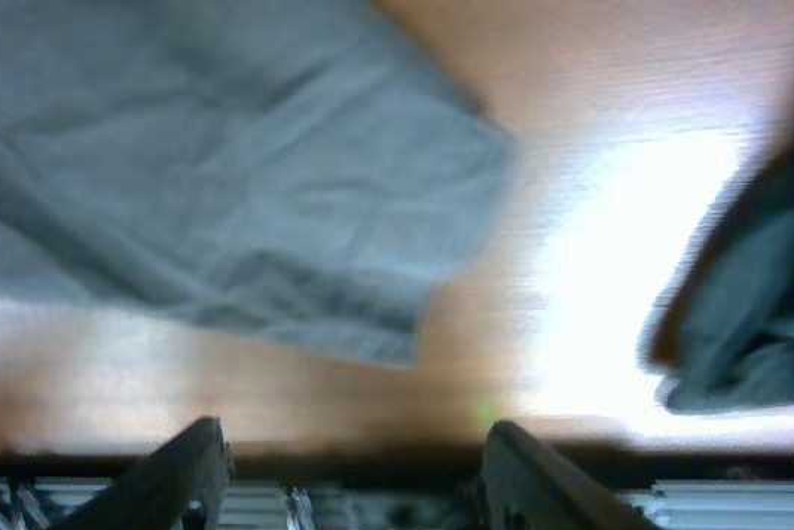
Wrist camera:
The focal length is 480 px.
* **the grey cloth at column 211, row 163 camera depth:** 10 in
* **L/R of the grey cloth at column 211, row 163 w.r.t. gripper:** Left
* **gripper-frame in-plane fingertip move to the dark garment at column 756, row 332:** 8 in to the right, then 2 in down
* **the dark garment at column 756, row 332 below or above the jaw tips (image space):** Above
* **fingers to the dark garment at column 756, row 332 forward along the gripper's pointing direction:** 5 in
